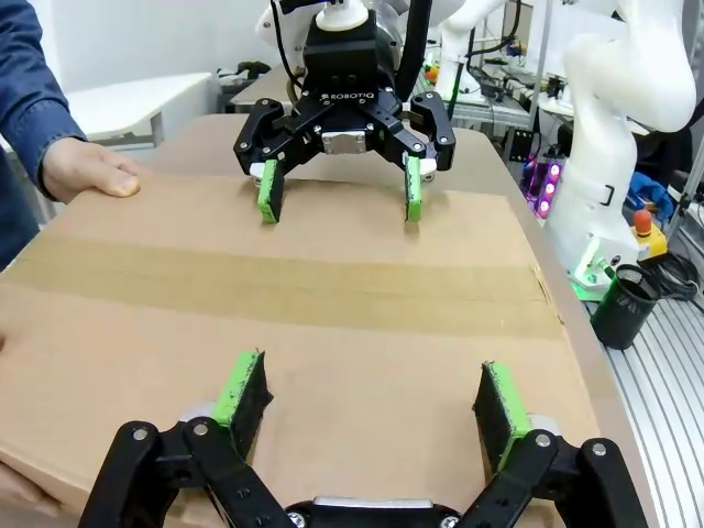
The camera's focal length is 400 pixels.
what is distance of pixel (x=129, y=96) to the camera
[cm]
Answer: 99.2
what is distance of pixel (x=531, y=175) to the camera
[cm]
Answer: 181.3
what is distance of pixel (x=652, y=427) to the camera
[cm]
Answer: 37.6
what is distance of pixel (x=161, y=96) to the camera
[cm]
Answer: 95.3
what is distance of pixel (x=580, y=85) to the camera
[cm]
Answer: 48.3
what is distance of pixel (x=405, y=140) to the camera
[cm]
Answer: 25.1
